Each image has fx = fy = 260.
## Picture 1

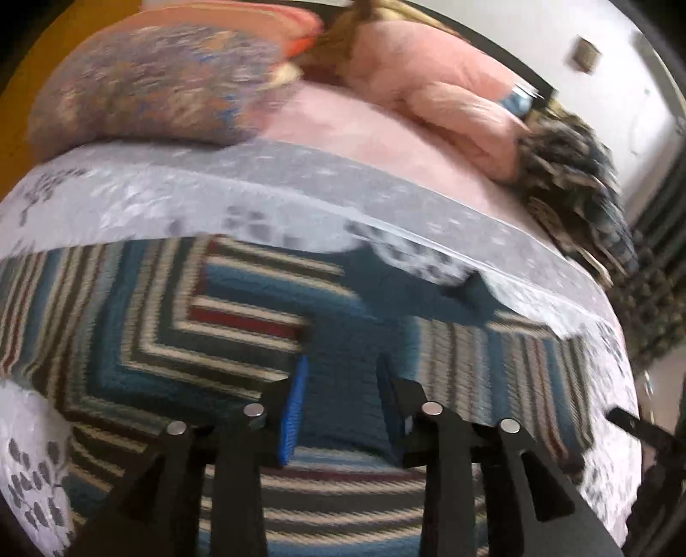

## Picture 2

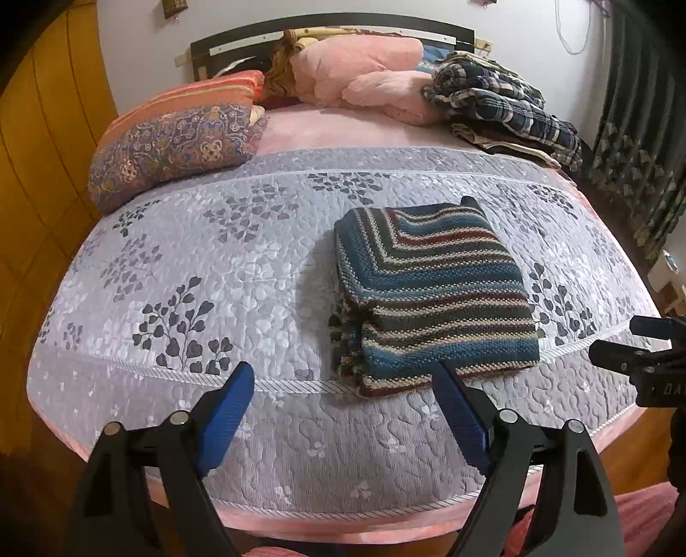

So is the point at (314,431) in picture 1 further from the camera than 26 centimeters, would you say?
no
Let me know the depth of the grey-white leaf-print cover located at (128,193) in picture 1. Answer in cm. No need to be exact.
23 centimeters
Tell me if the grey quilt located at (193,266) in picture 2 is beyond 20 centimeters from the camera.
yes
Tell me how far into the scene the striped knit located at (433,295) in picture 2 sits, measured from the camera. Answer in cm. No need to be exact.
29 centimeters
